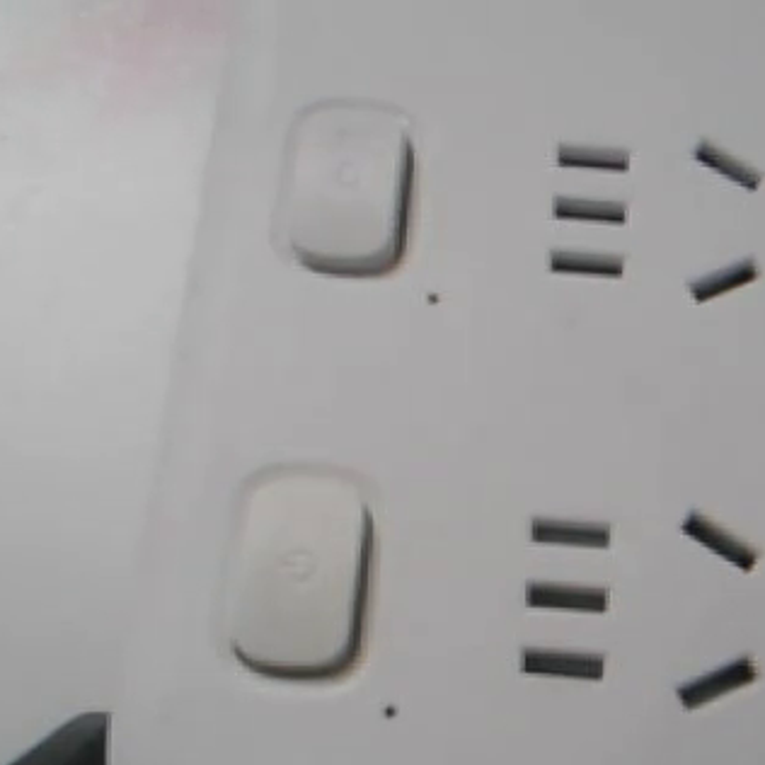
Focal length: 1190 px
Taking the switch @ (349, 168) as the fixed target, in which direction, right or left, must the power strip travel within the frame?
(a) left
(b) right
(a)
Down or up: in the picture, where is the power strip compared with the switch?
(a) down
(b) up
(a)
